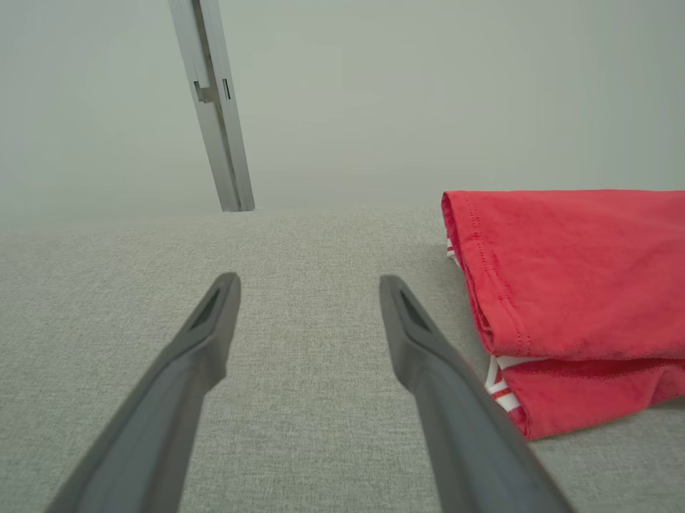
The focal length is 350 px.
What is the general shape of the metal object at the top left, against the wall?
Long, straight and narrow
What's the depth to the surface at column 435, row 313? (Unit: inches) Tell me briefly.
About 10.6 inches.
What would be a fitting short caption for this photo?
Gripper over a grey surface near folded red cloth
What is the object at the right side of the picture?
It is a folded piece of red fabric with some white stripes.
